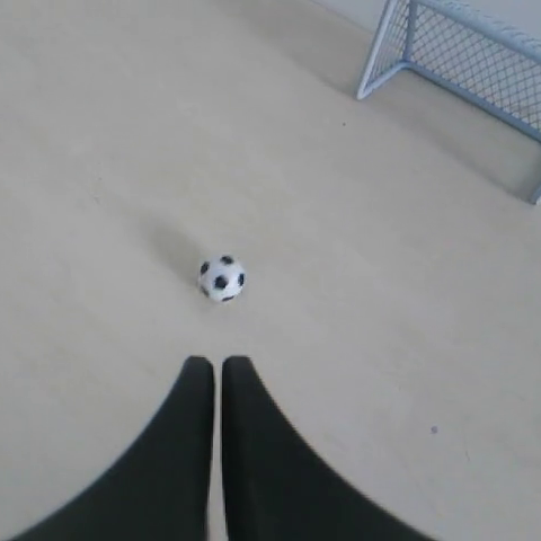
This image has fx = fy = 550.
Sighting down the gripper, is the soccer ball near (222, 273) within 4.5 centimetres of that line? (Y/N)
N
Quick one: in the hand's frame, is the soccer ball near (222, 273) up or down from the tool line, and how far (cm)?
9.6 centimetres down
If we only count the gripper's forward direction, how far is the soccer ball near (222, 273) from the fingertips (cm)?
29.4 centimetres
